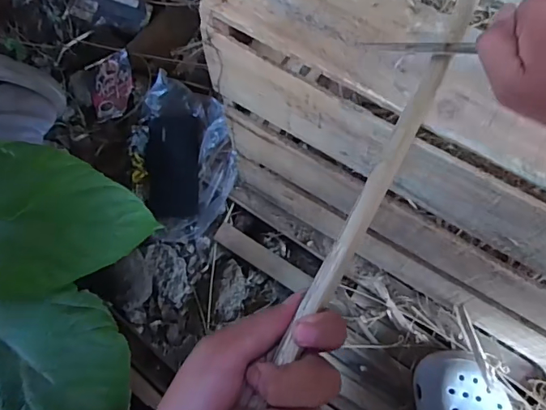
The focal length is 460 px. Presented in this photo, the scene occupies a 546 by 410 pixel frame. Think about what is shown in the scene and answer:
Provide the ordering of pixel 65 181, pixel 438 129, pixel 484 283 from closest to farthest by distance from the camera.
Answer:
pixel 438 129, pixel 65 181, pixel 484 283

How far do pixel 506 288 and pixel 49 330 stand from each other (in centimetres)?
42.4

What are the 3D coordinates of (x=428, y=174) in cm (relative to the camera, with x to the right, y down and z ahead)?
(12.4, -2.4, 36.9)

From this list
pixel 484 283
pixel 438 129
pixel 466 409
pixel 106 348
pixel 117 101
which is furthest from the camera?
pixel 117 101

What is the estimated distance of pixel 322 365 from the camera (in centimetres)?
24.1

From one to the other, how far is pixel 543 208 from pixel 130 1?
2.450ft

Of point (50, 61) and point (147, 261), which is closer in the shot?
point (147, 261)

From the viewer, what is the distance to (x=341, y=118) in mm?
371

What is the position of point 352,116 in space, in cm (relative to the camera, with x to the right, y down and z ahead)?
(6.3, -7.0, 36.2)

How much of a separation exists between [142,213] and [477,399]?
1.499 feet

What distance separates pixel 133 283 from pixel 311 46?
43.5 centimetres

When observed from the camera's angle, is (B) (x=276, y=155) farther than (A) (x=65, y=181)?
Yes

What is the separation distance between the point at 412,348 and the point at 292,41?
0.456 metres

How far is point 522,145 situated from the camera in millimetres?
322

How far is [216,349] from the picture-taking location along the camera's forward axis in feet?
0.786

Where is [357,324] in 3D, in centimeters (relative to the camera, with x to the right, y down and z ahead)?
(11.6, 16.4, 63.4)

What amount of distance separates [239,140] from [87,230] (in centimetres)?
22.1

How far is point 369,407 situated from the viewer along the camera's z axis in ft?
2.050

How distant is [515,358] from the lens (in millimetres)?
621

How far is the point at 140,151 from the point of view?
714 mm

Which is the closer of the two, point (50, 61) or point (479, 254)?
point (479, 254)

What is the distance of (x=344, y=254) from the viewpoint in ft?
0.867

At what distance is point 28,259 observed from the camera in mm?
361
